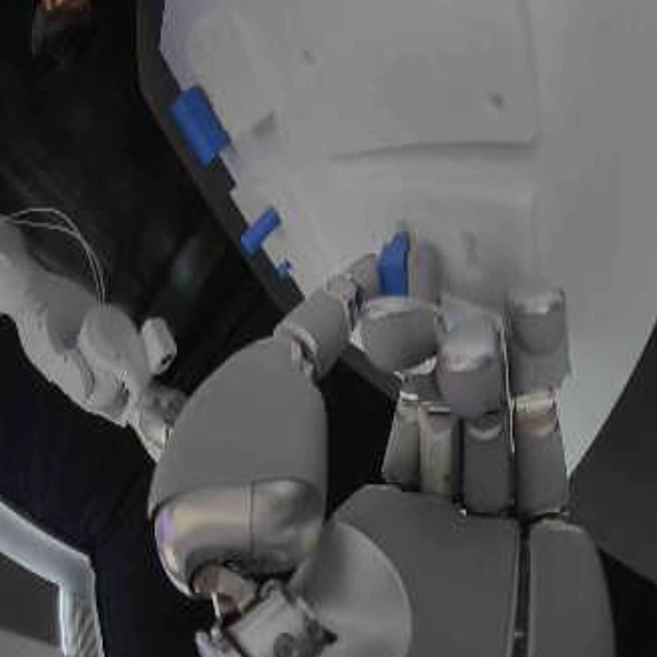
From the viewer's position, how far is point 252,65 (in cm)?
14.1

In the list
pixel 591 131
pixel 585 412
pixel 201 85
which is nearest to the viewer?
pixel 591 131

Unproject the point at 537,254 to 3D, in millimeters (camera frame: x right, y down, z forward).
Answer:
(81, -24, 85)

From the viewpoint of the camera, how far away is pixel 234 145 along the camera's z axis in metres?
0.245

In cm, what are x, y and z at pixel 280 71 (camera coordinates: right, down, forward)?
(-3.1, -11.4, 12.8)

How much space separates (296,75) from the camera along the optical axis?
0.396 feet

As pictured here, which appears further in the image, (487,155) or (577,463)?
(577,463)

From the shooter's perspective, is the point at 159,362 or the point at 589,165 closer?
the point at 589,165

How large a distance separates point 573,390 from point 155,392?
409 mm

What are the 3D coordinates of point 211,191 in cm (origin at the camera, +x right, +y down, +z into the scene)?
(-23.0, -20.8, 48.7)

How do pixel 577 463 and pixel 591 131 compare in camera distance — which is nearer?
pixel 591 131

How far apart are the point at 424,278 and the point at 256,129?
0.168m

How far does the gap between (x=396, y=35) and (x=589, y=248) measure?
3.50 inches

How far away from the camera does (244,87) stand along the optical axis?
162 millimetres

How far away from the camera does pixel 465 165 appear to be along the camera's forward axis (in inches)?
3.48

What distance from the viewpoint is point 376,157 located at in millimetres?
121

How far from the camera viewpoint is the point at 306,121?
143mm

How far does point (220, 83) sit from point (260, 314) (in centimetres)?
123.5

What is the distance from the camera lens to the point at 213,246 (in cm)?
112.4

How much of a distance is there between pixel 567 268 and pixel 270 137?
0.644ft

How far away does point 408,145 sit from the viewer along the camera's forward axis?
0.334ft

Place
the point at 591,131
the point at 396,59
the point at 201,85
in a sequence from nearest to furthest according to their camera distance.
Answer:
the point at 591,131
the point at 396,59
the point at 201,85

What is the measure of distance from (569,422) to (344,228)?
184 mm
